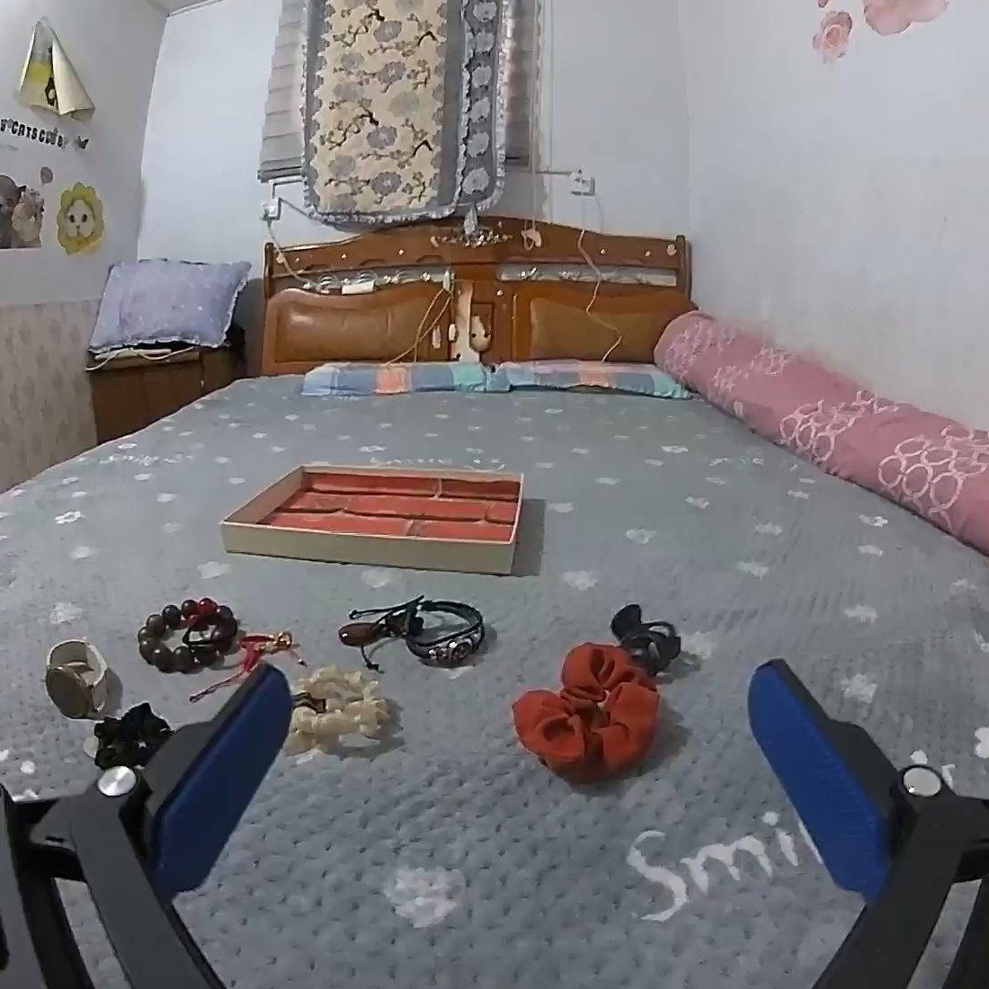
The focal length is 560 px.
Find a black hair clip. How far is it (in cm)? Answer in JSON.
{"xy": [652, 644], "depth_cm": 40.0}
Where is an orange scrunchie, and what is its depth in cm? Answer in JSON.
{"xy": [587, 729], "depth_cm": 30.3}
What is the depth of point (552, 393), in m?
1.743
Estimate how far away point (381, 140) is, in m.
1.884
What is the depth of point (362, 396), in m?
1.663
